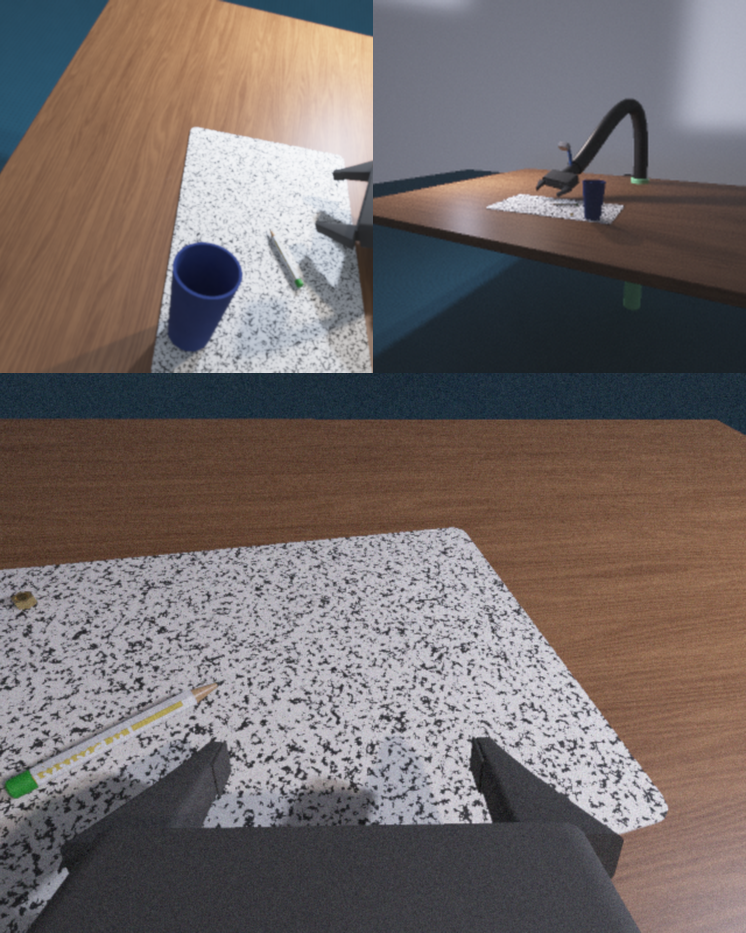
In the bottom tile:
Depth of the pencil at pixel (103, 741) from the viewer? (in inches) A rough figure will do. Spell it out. Eight inches.
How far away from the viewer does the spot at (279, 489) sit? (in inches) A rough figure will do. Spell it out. Fifteen inches.
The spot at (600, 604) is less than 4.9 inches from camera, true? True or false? False.
